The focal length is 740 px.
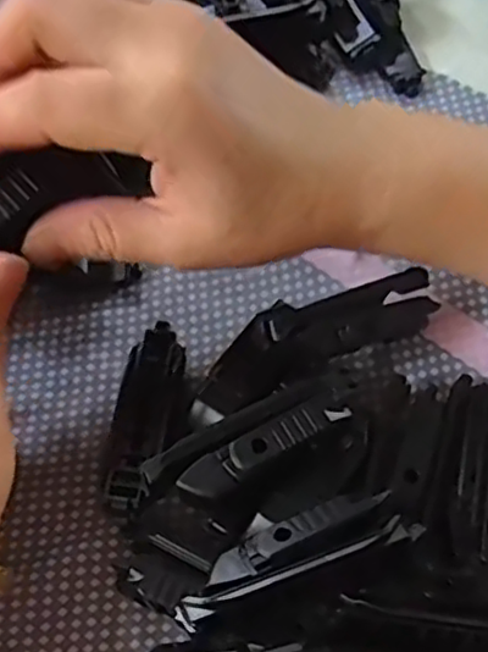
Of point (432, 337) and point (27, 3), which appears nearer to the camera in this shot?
point (27, 3)

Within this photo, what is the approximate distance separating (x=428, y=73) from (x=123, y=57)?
196mm

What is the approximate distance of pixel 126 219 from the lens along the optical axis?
0.247m

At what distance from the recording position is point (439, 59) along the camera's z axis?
38.2 cm

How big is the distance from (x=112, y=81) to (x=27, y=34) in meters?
0.031

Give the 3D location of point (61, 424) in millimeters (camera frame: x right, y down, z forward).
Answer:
(-72, 40, 289)

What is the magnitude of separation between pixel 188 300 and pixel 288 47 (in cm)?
12.5

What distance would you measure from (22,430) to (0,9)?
14.1 cm

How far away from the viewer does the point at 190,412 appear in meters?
0.275

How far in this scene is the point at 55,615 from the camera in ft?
0.823

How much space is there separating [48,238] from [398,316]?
0.132 metres

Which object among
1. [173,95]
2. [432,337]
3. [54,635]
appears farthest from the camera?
[432,337]

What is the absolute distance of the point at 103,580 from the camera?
25.6 cm

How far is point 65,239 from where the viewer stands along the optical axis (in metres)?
0.248

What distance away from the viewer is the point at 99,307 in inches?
12.50

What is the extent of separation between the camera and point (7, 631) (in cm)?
24.8

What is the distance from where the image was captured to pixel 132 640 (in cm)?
24.6

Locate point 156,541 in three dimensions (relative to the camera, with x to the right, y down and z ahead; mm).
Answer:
(-30, 75, 245)

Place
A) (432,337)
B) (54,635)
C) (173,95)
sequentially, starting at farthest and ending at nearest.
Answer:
(432,337)
(54,635)
(173,95)

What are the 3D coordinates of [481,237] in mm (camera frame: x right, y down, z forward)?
(83, -28, 270)

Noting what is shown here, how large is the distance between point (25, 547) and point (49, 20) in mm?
171

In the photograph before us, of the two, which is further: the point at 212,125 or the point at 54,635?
the point at 54,635

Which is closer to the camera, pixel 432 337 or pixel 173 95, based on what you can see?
pixel 173 95
